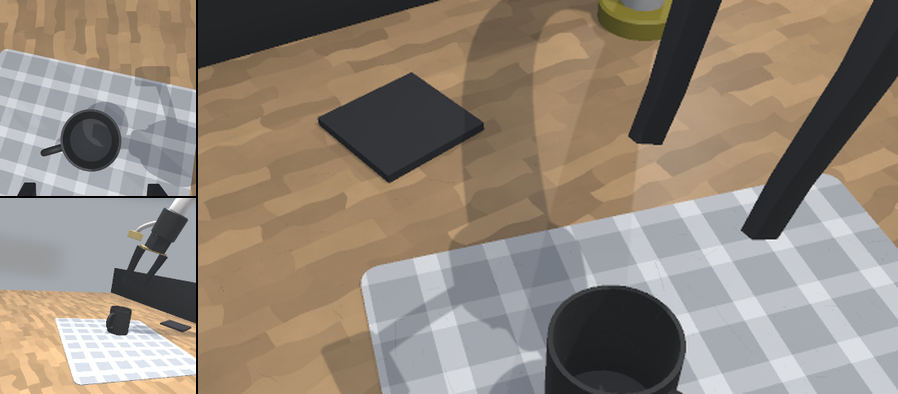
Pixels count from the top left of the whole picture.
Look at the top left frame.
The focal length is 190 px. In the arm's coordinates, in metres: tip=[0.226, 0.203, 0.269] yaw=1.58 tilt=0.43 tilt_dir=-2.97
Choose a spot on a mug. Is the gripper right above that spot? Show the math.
Mug: pixel (88, 141)
Going straight down, the gripper lands at: (91, 163)
Gap right in the image ≈ -0.005 m
Gap up in the image ≈ 0.037 m
Image right, in the arm's axes = (cos(yaw), sin(yaw)) = (cos(1.58), sin(1.58)) = (-0.009, 1.000)
Image up, in the arm's axes = (-sin(yaw), cos(yaw)) = (-1.000, -0.009)
Move = gap right × image right + gap up × image up = -0.005 × (-0.009, 1.000) + 0.037 × (-1.000, -0.009) = (-0.037, -0.005) m
Target = tip + move = (0.226, 0.203) + (-0.037, -0.005) = (0.189, 0.198) m
Distance to move = √((-0.037)² + (-0.005)²) = 0.037 m
Lined up (within 0.02 m)? 0.037 ≥ 0.02, so no
